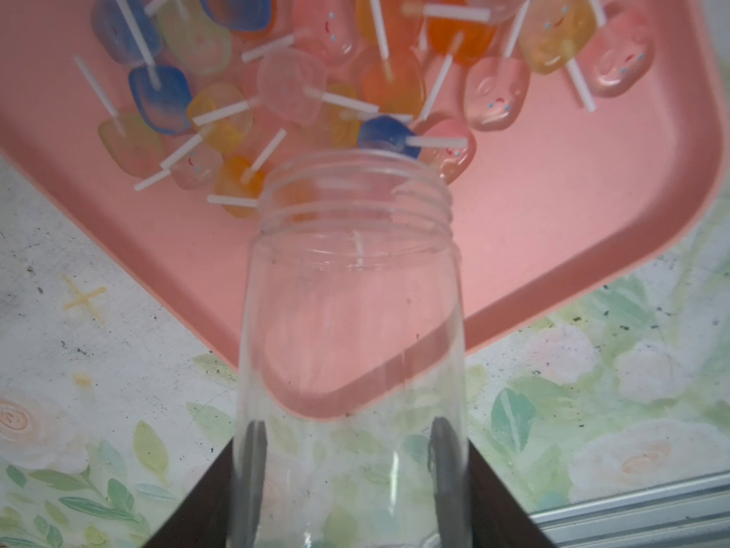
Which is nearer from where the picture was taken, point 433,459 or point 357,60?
point 433,459

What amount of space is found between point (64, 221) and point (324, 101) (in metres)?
0.145

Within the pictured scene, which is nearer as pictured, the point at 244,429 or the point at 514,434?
the point at 244,429

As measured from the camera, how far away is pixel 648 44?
107mm

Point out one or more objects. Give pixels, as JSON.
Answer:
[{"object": "clear jar", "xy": [353, 331]}]

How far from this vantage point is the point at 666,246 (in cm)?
12.7

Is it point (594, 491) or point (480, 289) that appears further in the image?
point (594, 491)

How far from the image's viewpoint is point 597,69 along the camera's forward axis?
0.111m

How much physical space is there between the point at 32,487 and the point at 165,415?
17.7 centimetres

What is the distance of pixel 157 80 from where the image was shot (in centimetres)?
11.5

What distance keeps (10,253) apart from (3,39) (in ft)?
0.337

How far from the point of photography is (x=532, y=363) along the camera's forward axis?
17.4 centimetres

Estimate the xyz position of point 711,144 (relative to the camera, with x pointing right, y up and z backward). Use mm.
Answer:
(126, 44, -117)

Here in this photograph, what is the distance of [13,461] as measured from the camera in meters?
0.241

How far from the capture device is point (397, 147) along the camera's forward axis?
0.400ft

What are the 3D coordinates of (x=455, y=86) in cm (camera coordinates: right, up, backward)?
(3.3, 6.5, -11.3)

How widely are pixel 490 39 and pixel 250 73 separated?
87 millimetres

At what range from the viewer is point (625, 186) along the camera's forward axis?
130mm
